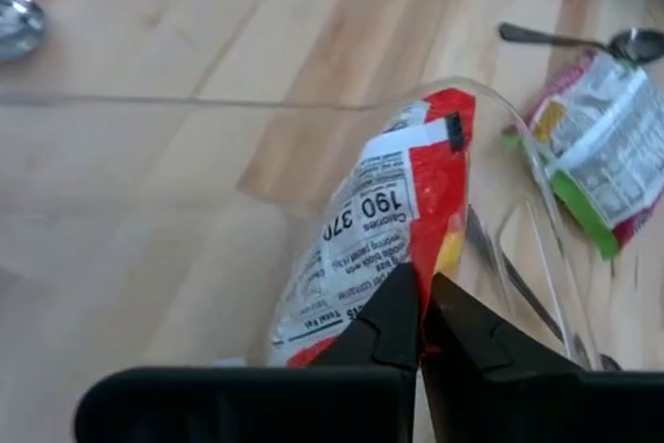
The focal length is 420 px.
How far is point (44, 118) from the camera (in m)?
0.22
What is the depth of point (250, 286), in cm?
22.1
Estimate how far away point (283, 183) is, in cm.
24.6
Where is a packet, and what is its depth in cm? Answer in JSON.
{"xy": [613, 135], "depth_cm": 27.7}
